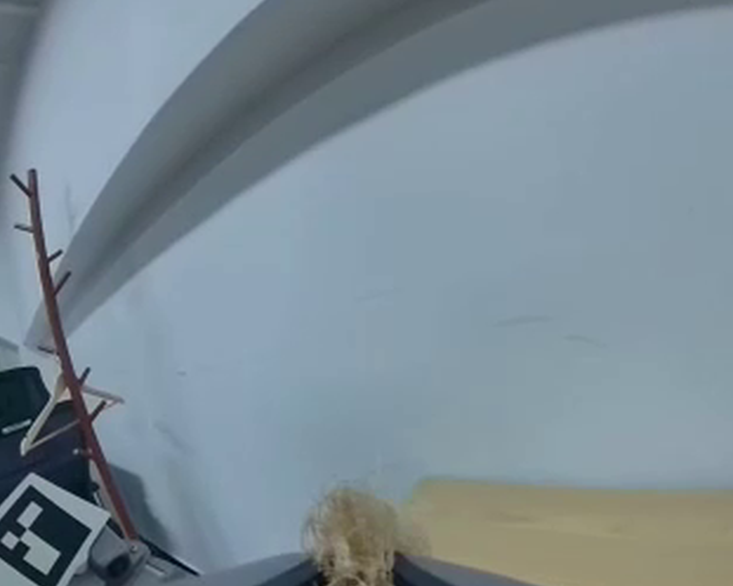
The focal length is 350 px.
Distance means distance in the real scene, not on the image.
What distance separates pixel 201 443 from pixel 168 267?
1.689 ft

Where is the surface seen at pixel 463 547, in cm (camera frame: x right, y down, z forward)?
(11.8, 29.4, 34.1)

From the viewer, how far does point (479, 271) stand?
0.477 m

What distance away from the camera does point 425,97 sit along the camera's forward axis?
0.491m

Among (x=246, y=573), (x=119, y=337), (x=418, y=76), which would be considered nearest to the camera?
(x=246, y=573)

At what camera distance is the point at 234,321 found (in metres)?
0.758

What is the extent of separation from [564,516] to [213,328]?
0.791 metres

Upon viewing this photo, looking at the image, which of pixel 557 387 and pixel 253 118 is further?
pixel 253 118

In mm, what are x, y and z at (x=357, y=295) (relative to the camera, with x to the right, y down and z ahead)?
(-15, 3, 583)

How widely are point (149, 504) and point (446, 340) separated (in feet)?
5.532

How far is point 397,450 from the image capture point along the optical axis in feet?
1.874

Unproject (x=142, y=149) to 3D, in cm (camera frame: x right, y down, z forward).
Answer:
(-45.3, -31.6, 67.2)

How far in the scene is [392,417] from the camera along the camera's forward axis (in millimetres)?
570

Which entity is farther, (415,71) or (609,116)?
(415,71)

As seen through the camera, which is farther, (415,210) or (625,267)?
(415,210)

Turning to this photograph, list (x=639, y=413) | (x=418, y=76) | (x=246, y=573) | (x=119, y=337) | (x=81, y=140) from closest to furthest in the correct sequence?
1. (x=246, y=573)
2. (x=639, y=413)
3. (x=418, y=76)
4. (x=81, y=140)
5. (x=119, y=337)

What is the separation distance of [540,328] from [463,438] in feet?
0.679

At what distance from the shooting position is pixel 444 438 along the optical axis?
523mm

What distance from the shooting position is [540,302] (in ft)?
1.435

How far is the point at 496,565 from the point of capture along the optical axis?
11.72 inches

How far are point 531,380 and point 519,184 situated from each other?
0.255m

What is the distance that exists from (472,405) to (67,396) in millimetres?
1079

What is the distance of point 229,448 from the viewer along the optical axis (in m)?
0.845
